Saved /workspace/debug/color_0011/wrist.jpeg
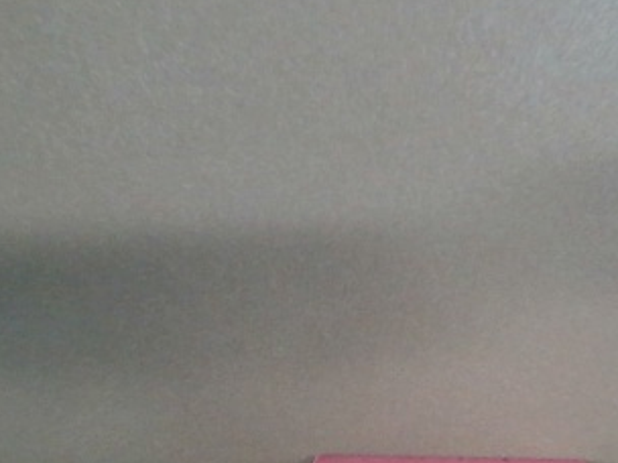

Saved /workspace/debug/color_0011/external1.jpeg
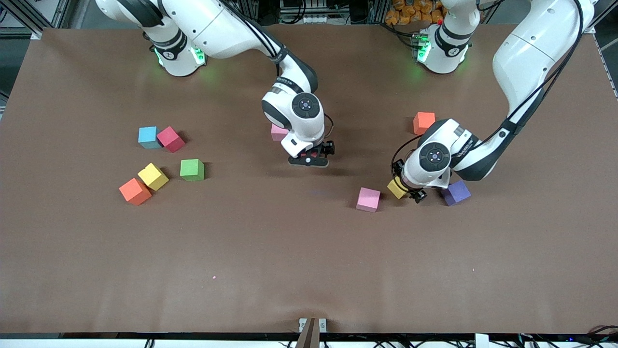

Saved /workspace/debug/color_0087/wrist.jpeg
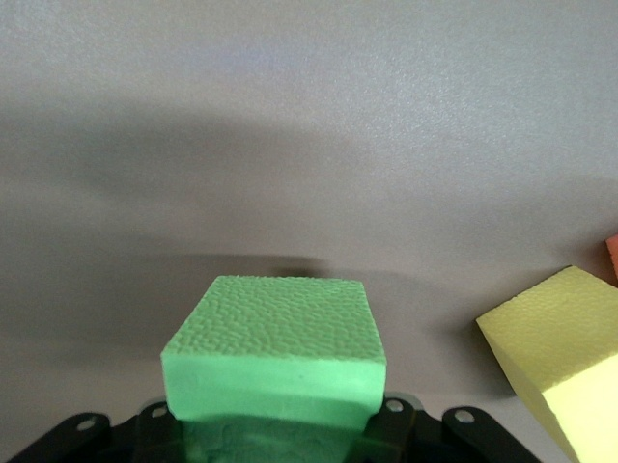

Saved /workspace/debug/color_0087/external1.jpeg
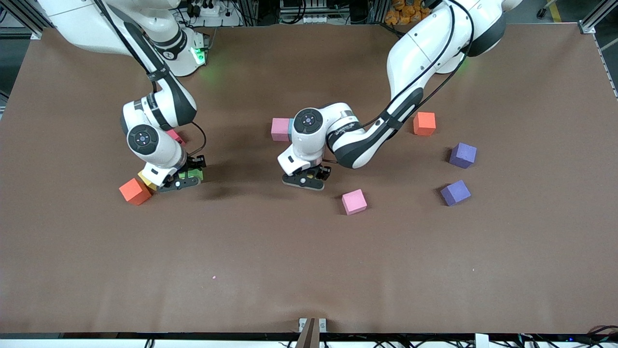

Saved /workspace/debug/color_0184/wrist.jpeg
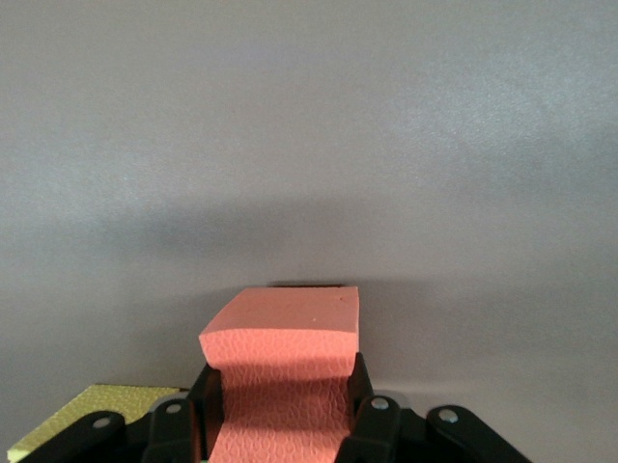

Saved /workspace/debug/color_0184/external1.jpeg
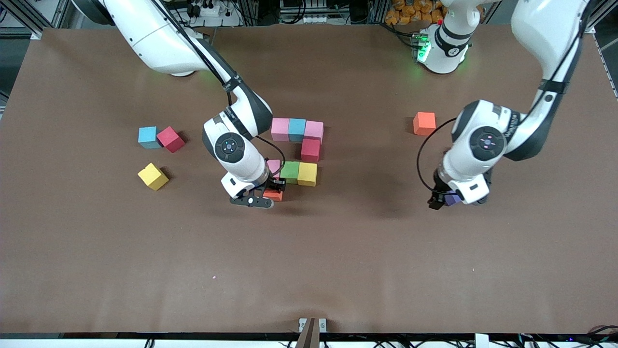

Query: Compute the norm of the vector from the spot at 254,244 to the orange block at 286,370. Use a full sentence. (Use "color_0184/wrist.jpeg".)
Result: The straight-line distance between the spot at 254,244 and the orange block at 286,370 is 0.085 m.
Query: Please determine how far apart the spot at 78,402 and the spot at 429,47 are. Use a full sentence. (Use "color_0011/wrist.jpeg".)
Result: The spot at 429,47 lies at a distance from the spot at 78,402 of about 0.109 m.
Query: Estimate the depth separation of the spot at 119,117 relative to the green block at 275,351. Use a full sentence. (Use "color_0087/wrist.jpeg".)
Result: The front-to-back separation from the green block at 275,351 back to the spot at 119,117 is 0.066 m.
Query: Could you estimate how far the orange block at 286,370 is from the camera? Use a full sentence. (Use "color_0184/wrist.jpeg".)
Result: As far as I can tell, the orange block at 286,370 is 0.135 m from the camera.
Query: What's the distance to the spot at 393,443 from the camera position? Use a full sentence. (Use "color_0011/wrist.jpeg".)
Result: The spot at 393,443 lies at roughly 0.171 m from the camera.
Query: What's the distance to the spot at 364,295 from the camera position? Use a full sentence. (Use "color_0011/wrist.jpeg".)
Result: The spot at 364,295 sits 0.168 m from the camera.
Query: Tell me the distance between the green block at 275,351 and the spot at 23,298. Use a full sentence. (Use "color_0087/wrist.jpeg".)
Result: The straight-line distance between the green block at 275,351 and the spot at 23,298 is 0.164 m.
